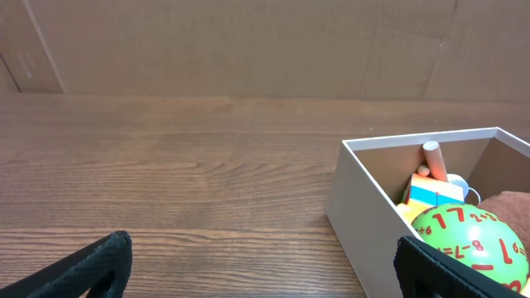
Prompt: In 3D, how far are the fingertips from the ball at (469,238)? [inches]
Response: ~5.7 in

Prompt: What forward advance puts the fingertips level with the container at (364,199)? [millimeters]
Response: ~115 mm

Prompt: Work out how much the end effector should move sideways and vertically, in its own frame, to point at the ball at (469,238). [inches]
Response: right: 5.0 in, down: 1.9 in

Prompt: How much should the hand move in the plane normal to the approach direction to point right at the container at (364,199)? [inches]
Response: right: 3.3 in, down: 2.6 in

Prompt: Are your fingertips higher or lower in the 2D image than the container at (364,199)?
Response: lower

